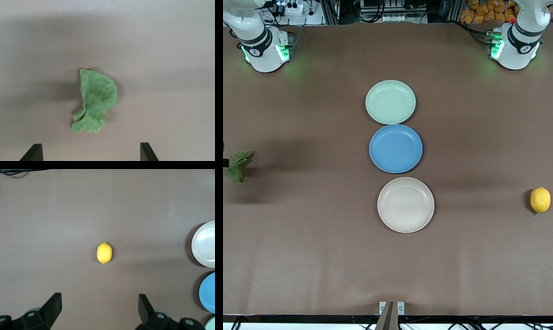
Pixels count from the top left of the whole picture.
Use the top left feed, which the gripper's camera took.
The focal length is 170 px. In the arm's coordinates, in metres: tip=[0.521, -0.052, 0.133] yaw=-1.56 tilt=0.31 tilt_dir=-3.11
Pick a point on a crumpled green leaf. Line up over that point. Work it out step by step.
Crumpled green leaf: pixel (94, 103)
Where the gripper would land: (94, 88)
Gap right in the image: about -0.002 m
Gap up in the image: about -0.027 m
Image right, in the arm's axes = (cos(yaw), sin(yaw)) = (cos(-1.56), sin(-1.56)) = (0.011, -1.000)
Image up, in the arm's axes = (-sin(yaw), cos(yaw)) = (1.000, 0.011)
Move = gap right * image right + gap up * image up = -0.002 * (0.011, -1.000) + (-0.027) * (1.000, 0.011) = (-0.027, 0.002) m
Target = tip + move = (0.521, -0.052) + (-0.027, 0.002) = (0.494, -0.050) m
Length of the move = sqrt((-0.027)^2 + 0.002^2) = 0.027 m
Already lined up (within 0.02 m)? 0.027 >= 0.02, so no
